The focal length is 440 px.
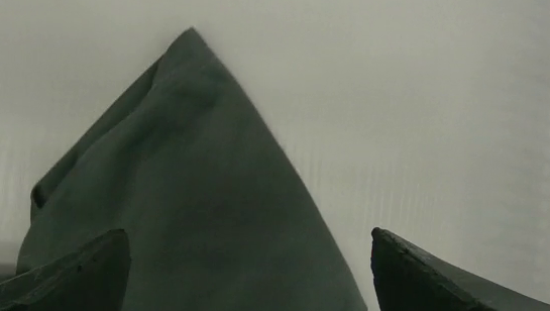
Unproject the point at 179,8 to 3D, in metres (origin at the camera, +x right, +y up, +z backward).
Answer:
(-0.043, 0.066, -0.196)

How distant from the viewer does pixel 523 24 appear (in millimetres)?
249

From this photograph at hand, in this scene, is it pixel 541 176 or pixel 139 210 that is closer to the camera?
pixel 139 210

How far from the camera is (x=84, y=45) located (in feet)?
0.607

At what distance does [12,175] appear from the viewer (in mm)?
178

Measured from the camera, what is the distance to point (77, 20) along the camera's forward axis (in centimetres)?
18.4

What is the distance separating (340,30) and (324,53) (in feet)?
0.046

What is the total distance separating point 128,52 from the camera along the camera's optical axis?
7.48 inches

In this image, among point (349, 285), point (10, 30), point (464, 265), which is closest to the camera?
point (10, 30)

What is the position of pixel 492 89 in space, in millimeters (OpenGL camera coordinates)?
(118, 36, -244)

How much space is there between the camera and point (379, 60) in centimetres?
22.4

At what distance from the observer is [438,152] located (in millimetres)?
234

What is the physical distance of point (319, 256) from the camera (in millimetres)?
210

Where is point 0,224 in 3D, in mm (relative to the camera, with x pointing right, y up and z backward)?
(-115, -29, -177)

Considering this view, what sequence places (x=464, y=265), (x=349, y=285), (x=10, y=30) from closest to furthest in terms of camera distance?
(x=10, y=30)
(x=349, y=285)
(x=464, y=265)

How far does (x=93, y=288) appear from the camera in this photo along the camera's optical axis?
0.108 metres

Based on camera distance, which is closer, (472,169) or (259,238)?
(259,238)

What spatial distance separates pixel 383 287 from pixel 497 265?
0.145 metres

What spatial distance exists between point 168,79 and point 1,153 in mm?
76

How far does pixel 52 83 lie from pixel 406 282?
158 millimetres

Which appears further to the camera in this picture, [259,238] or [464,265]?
[464,265]

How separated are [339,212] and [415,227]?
4.4 cm
